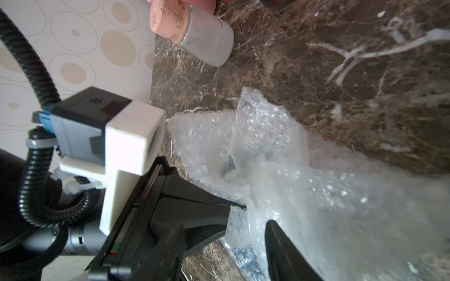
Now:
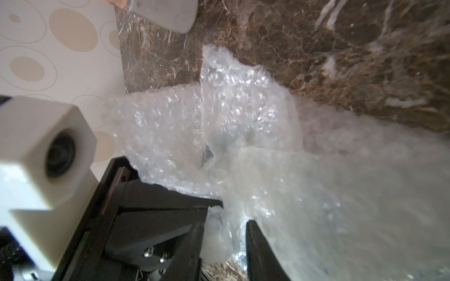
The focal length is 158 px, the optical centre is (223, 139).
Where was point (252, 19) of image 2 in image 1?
[276, 66]
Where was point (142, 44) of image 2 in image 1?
[176, 68]
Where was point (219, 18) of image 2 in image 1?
[249, 61]
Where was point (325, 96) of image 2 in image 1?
[332, 134]
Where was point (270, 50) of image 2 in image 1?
[289, 92]
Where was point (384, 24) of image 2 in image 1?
[379, 88]
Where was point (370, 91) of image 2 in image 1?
[368, 135]
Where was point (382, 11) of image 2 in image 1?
[378, 79]
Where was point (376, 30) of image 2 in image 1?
[373, 91]
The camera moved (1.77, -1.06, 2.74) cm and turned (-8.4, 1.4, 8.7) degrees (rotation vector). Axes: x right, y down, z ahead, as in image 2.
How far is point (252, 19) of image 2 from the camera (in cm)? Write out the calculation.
In image 1: (276, 66)
Lens distortion: small, but non-square pixels can throw off triangulation
Depth ≈ 15.4 cm
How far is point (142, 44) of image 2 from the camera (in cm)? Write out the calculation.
In image 1: (176, 68)
Lens distortion: small, but non-square pixels can throw off triangulation
Depth ≈ 35.7 cm
